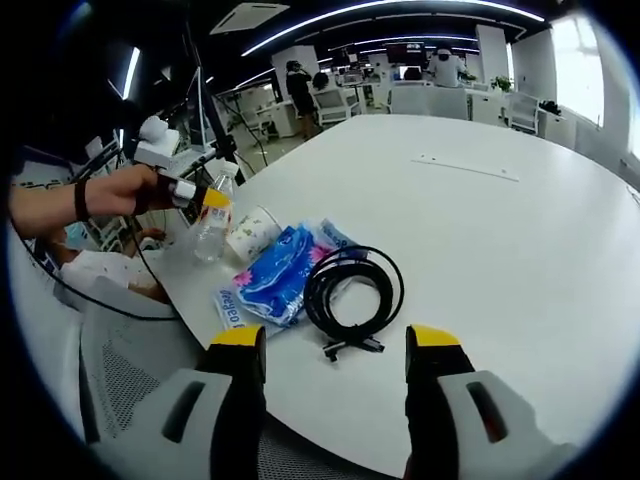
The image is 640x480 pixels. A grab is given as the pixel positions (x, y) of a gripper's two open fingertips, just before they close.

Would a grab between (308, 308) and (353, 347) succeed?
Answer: No

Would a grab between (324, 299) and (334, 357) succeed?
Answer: No

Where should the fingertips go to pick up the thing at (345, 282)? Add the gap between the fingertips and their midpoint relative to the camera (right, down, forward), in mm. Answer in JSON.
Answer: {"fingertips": [[303, 328], [345, 305]], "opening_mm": 54, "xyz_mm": [-6, 94, 225]}

